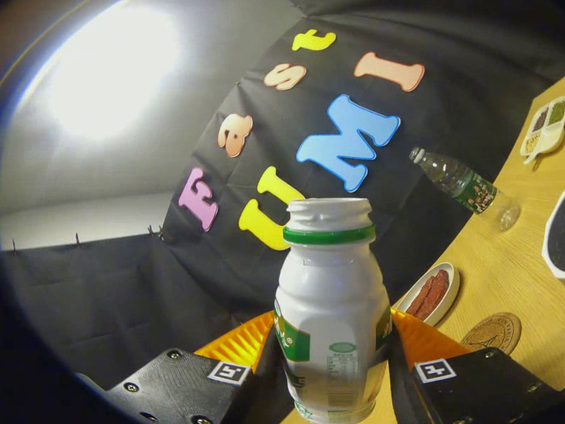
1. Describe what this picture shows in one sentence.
A gripper with orange fingers holds a small white bottle near a wooden table with dishes, a clear bottle and a round coaster, in front of a black cloth with colourful letters on it.
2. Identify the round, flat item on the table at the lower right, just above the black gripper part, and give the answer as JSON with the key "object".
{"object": "round brown coaster"}
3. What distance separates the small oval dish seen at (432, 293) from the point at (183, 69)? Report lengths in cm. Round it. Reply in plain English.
roughly 158 centimeters
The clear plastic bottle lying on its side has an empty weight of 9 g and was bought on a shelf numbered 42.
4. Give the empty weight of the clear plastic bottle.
The clear plastic bottle has an empty weight of 9 g.
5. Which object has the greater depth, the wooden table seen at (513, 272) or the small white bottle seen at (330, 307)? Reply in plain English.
The wooden table lies farther out.
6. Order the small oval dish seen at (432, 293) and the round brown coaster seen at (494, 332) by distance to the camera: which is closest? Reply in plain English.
The round brown coaster is in front.
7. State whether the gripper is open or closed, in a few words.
Closed around an object.
